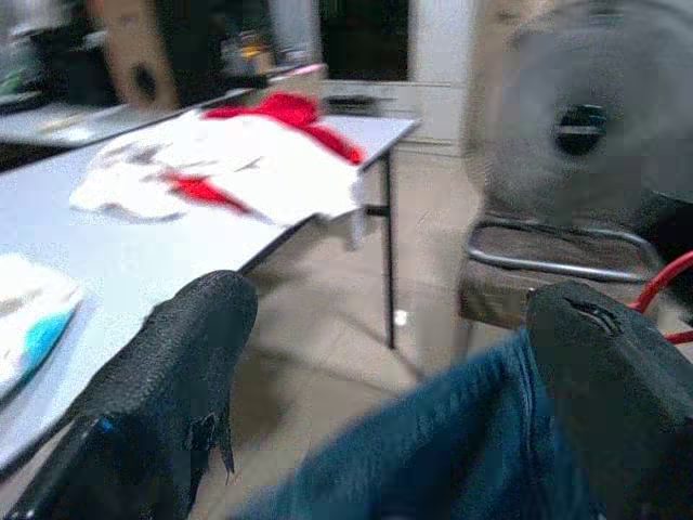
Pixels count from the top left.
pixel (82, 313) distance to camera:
17.6 inches
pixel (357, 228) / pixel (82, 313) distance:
16.6 inches
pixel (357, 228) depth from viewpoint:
29.0 inches
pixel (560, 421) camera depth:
3.2 inches
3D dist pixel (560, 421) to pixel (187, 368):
2.6 inches
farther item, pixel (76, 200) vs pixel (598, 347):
pixel (76, 200)
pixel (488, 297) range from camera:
39.5 inches
